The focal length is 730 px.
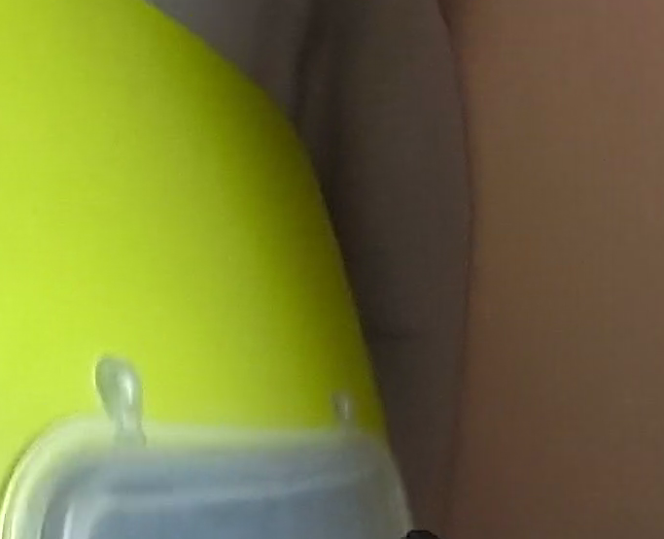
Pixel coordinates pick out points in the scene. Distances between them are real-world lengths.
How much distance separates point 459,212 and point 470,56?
86 mm

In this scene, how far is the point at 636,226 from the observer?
13.23 inches

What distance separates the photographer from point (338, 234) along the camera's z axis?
1.214 feet

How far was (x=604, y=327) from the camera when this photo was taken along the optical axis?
13.59 inches

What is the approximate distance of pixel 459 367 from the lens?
1.212ft

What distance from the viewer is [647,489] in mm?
332

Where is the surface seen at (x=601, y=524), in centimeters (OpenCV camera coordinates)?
(14.5, 12.4, 34.3)

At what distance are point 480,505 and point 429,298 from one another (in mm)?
117

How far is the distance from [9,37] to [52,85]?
1.5 centimetres

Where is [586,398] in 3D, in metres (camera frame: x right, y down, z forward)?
(0.131, 0.060, 0.350)

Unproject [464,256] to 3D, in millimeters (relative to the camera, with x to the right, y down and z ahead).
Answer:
(67, -7, 367)

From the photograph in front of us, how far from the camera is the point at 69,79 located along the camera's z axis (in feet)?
0.513

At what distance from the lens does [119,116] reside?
17.0cm

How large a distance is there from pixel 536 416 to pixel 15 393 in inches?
12.03

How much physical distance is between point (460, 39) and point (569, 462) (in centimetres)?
22.5

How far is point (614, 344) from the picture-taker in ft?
1.124

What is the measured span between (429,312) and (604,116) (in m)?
0.135

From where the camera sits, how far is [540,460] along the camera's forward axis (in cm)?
36.2
